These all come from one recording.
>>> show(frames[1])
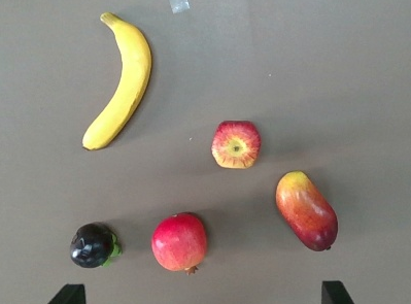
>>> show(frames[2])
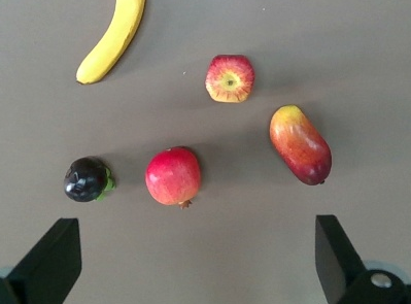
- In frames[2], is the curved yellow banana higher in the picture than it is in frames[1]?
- yes
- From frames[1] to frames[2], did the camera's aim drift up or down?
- down
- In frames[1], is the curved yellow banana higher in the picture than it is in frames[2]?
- no
